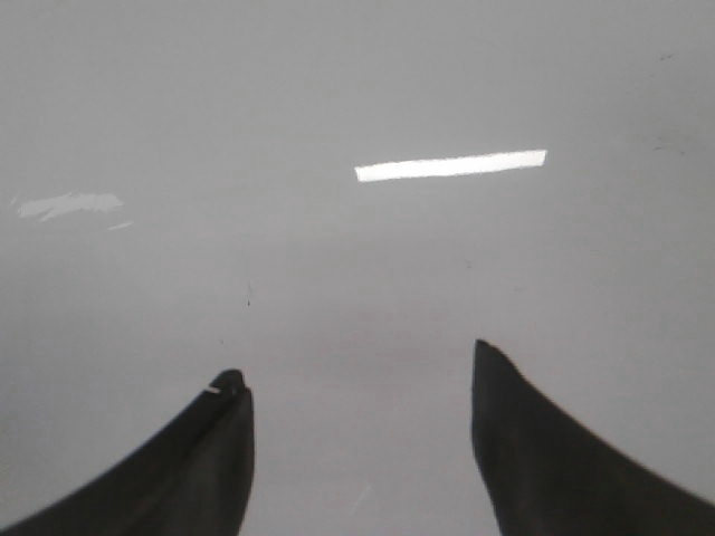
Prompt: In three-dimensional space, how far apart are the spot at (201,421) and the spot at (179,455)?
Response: The straight-line distance between the spot at (201,421) and the spot at (179,455) is 1 cm.

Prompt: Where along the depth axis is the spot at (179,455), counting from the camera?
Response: The distance from the camera to the spot at (179,455) comes out to 8 cm.

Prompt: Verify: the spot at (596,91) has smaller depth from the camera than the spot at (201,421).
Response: No

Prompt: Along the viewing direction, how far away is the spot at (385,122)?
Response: The distance from the camera to the spot at (385,122) is 38 cm.

